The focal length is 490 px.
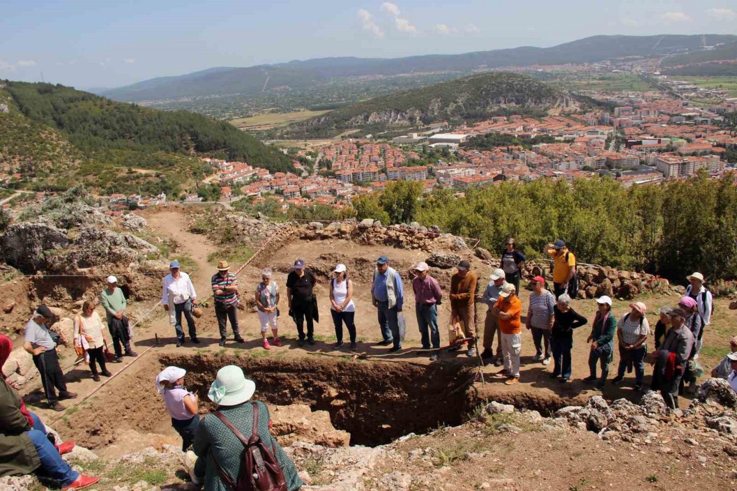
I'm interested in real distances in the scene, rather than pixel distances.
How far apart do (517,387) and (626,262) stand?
12043mm

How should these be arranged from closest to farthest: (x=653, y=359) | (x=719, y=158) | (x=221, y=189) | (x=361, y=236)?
(x=653, y=359)
(x=361, y=236)
(x=221, y=189)
(x=719, y=158)

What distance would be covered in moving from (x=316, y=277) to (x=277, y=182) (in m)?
58.3

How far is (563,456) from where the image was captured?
18.3ft

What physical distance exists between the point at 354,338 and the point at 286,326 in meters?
2.25

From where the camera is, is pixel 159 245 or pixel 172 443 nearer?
pixel 172 443

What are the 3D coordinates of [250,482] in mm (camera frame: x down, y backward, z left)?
(1830, -3770, 909)

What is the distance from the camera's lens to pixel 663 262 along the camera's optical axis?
1911 cm

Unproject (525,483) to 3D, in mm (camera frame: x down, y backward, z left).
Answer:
(2518, -5160, -1663)

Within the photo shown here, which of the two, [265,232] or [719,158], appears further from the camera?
[719,158]

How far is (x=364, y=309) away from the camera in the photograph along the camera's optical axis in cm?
1166

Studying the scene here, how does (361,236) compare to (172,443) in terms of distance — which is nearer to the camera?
(172,443)

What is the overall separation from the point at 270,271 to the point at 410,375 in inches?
125

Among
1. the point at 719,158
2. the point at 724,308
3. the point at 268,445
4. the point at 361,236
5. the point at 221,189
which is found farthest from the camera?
the point at 719,158

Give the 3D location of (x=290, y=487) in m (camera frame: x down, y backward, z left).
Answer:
(2.19, -4.42, 0.71)

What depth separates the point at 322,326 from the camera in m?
11.0

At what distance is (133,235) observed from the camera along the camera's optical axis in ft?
48.6

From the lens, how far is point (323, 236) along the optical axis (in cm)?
1597

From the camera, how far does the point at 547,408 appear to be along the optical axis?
740cm

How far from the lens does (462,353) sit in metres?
8.88

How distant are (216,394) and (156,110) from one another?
8244 centimetres

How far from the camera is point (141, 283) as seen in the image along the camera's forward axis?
13.0m

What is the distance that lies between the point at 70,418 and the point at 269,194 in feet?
173
